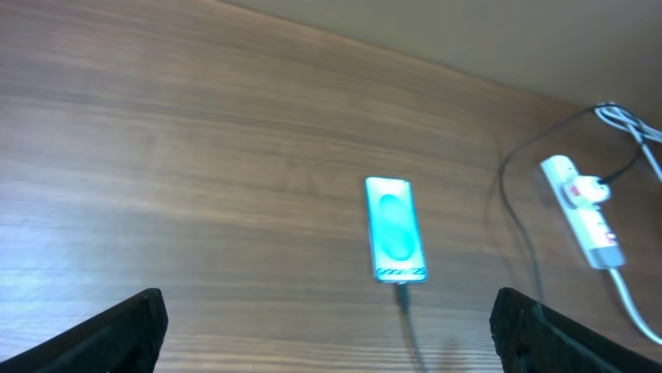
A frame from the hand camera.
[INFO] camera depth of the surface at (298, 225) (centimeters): 41.4
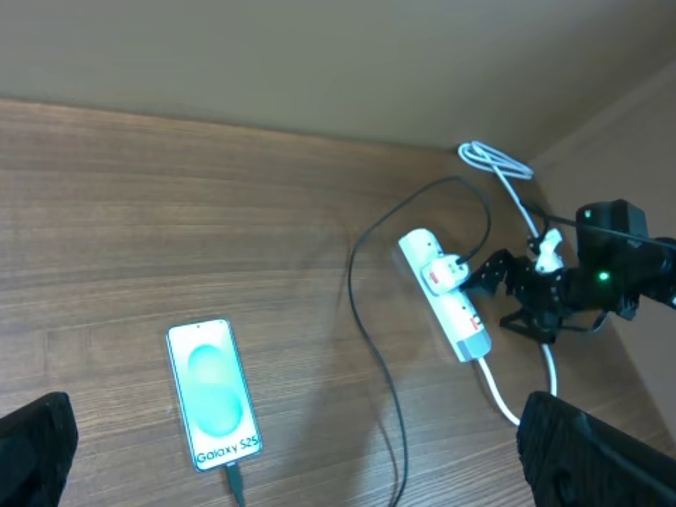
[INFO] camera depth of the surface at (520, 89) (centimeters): 79.4
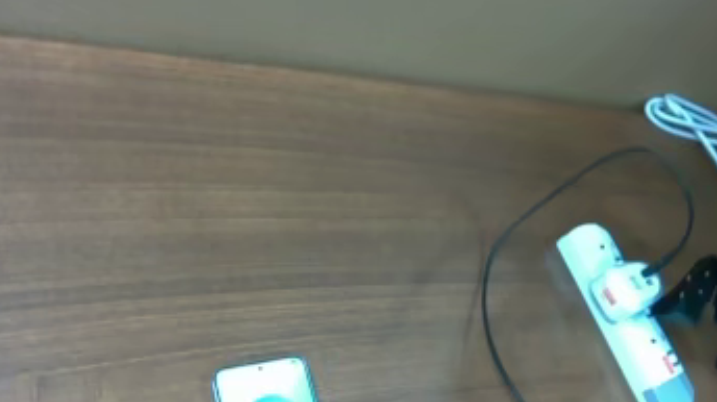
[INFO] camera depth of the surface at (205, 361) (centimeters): 48.8
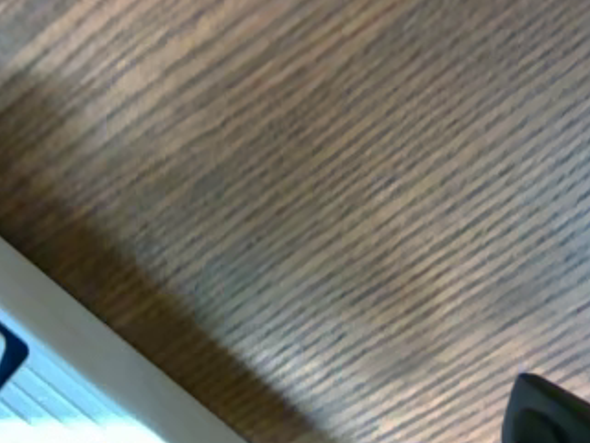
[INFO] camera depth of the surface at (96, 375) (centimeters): 10.4
